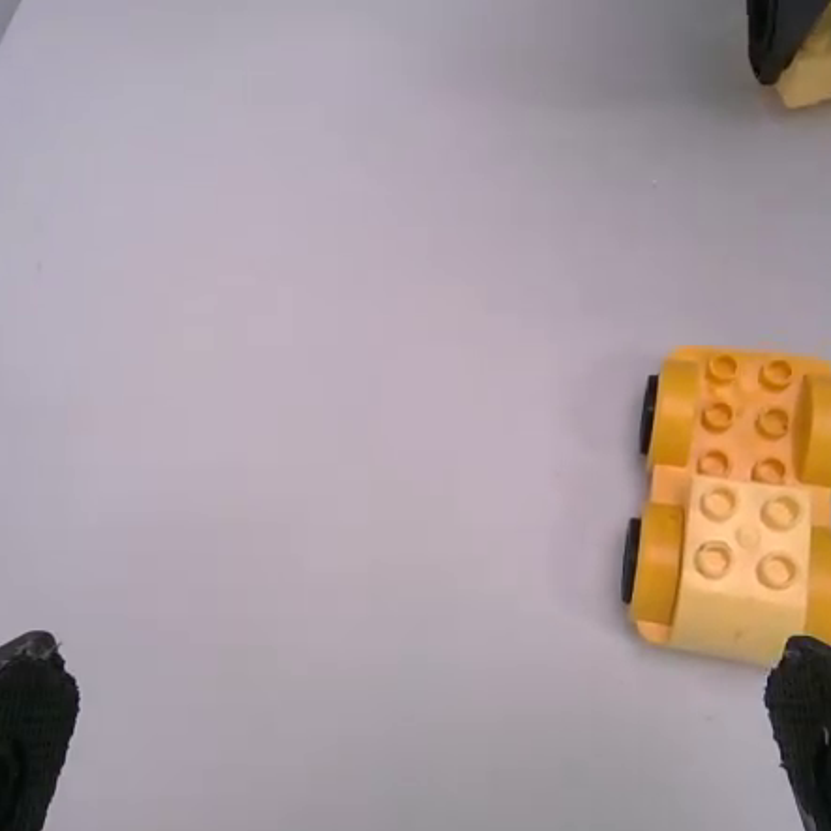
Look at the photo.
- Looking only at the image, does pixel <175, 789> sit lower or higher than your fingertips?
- lower
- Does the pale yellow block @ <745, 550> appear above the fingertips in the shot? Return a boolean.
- true
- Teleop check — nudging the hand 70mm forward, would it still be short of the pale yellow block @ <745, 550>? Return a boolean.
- true
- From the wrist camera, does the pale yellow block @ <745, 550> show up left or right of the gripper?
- right
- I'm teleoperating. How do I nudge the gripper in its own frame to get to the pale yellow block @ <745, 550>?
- right by 89mm, then down by 48mm, then forward by 91mm
